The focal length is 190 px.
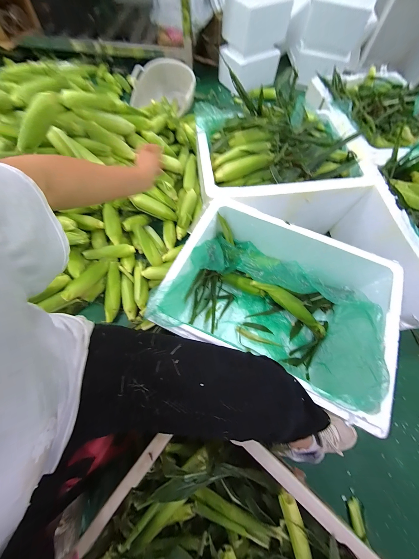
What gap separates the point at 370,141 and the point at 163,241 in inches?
36.93

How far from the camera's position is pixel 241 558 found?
0.349 metres

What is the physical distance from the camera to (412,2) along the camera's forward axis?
3.785 feet

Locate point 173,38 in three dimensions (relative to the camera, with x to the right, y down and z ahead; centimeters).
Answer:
(-25.6, -171.3, 133.0)

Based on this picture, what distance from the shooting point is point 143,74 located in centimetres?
127.7

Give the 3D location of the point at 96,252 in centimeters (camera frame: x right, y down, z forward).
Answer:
(-47.4, -11.2, 78.4)

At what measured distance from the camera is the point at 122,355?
356 mm

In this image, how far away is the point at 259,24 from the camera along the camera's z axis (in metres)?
1.158

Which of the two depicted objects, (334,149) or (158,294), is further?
(334,149)

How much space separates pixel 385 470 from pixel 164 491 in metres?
0.742

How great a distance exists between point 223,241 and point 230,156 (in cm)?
32.1

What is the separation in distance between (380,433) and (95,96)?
146.0cm

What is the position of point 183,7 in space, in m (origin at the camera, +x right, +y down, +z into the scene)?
(-0.200, -2.086, 1.436)

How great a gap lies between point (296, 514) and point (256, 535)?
0.100m

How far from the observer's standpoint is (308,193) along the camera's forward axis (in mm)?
659

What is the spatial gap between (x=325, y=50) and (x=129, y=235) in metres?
1.876

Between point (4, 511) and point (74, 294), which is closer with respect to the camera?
point (4, 511)

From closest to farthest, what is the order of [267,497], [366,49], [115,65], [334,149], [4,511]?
[4,511]
[267,497]
[334,149]
[366,49]
[115,65]

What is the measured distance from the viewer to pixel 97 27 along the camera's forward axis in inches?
58.15

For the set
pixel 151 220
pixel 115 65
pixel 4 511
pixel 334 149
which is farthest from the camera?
pixel 115 65

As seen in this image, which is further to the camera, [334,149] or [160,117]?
[160,117]

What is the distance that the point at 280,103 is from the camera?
73.3 cm

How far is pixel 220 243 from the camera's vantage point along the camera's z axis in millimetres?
707
